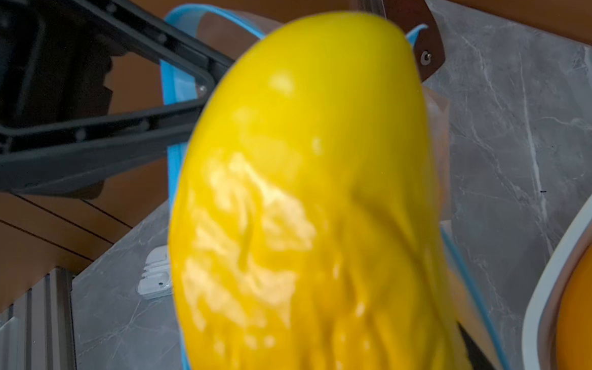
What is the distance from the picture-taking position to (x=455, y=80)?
1.392 ft

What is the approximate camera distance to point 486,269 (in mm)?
307

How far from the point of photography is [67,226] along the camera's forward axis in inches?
22.40

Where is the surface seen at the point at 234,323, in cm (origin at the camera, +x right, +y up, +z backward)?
(-1.0, -2.1, -6.3)

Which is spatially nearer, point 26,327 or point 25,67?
point 25,67

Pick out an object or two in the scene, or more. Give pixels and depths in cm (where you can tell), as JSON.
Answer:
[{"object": "tray", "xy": [540, 294], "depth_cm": 21.3}, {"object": "yellow mango", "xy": [318, 241]}]

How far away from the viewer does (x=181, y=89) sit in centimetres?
11.1

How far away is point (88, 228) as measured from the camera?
58.6cm

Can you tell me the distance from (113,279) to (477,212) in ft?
1.59

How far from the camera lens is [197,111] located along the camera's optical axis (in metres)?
0.10

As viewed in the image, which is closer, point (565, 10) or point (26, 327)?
point (565, 10)

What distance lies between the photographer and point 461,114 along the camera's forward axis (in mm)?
397

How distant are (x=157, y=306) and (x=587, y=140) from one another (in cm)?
52.6

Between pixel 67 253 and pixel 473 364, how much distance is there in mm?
644

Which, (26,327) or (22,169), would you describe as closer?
(22,169)

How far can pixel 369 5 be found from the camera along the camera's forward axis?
37.2 centimetres

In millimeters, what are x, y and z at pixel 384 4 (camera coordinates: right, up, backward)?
(103, 196, -365)

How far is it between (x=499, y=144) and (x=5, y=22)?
401 mm
